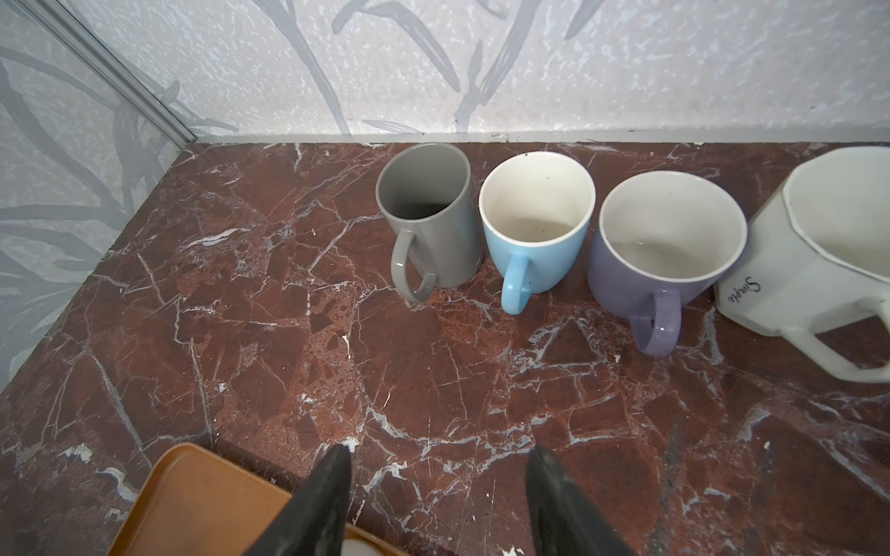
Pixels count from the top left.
**Question:** Pulled directly away from the camera, would the white faceted mug located at 804,282 lead the way ahead of the gray mug located at 424,184?
**Answer:** no

**Question:** With depth measured from the camera, does `depth(the gray mug located at 424,184) < depth(the white faceted mug located at 804,282)` hold?
**Answer:** no

**Question:** If the arm is centered on the white faceted mug located at 804,282 and needs to be centered on the gray mug located at 424,184, does it move right or left in the camera view?
**Answer:** left

**Question:** In a swap of the white faceted mug located at 804,282 and the gray mug located at 424,184, is the white faceted mug located at 804,282's trip across the image toward the right or left?
**Answer:** left

